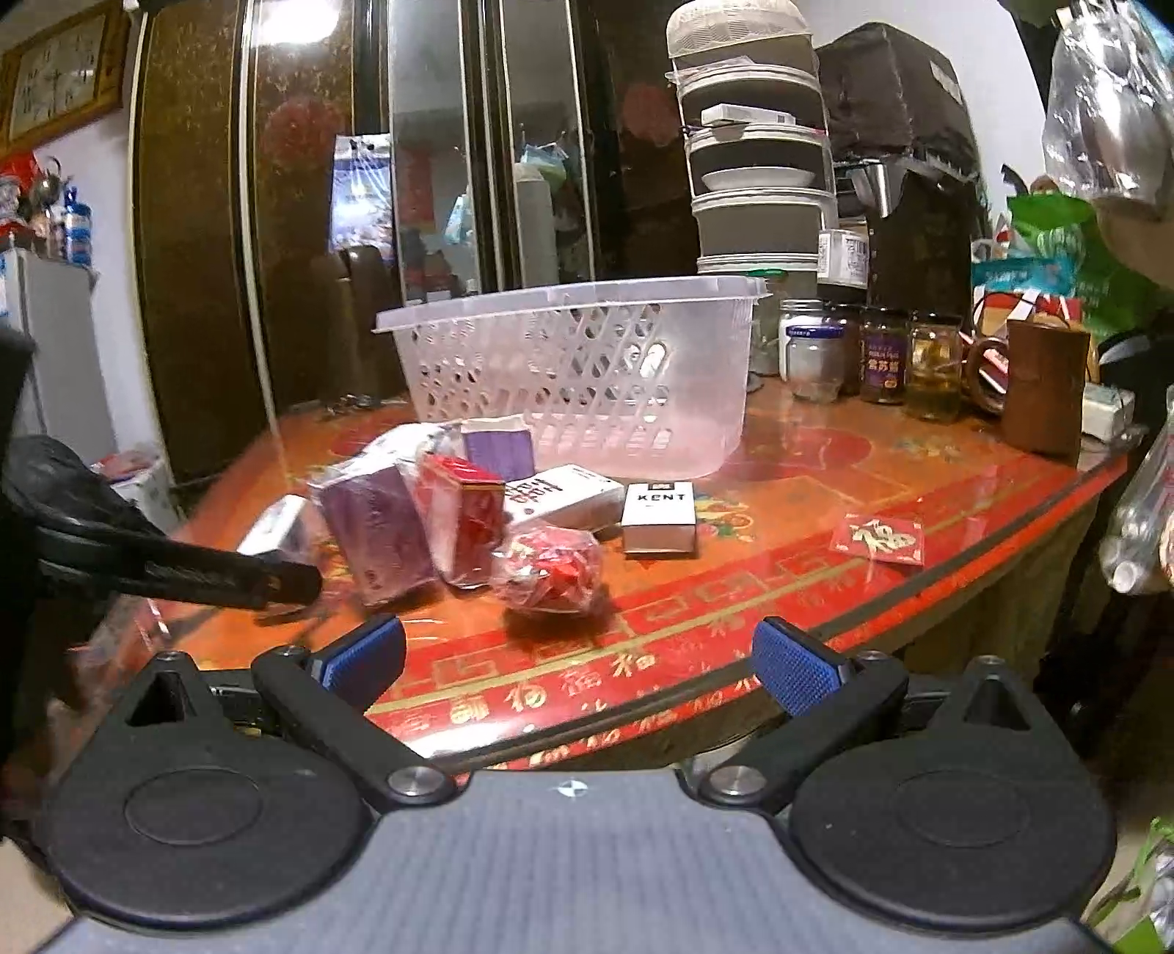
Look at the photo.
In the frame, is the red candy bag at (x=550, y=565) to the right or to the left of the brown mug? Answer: left
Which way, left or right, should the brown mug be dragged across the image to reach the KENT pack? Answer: left
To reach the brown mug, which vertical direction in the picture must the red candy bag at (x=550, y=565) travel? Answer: up
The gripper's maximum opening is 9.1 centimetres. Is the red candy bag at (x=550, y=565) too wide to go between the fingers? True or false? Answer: false
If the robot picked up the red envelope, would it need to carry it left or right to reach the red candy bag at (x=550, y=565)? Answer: left
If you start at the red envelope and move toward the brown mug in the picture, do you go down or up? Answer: up
